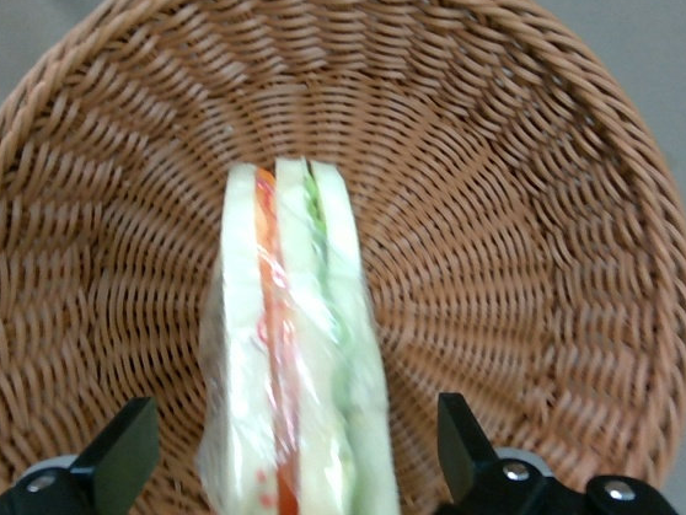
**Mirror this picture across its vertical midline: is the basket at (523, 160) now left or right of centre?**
left

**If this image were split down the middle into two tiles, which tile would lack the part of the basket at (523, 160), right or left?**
left

